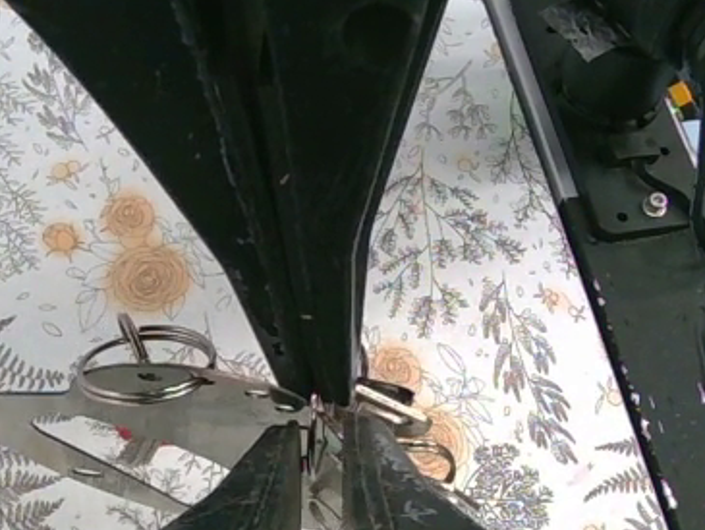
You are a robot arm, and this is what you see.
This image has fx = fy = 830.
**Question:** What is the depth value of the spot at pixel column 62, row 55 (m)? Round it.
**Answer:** 0.09 meters

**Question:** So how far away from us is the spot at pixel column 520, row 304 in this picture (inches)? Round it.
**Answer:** 18 inches

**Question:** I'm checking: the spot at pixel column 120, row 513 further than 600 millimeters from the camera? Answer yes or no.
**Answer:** no

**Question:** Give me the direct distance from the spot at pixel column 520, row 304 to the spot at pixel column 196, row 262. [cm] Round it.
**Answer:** 18 centimeters

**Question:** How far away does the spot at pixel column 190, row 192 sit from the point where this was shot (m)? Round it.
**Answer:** 0.11 meters

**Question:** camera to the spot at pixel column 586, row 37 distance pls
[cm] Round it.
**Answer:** 47 centimeters

